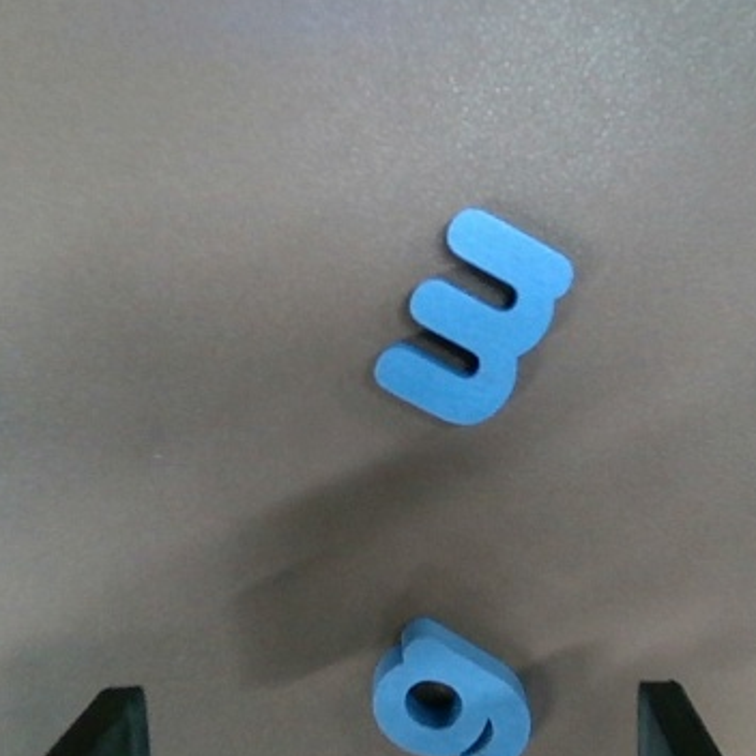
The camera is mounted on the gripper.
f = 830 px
> Hey, how wide's the small blue letter at pixel 475,718 in inches?
1.3
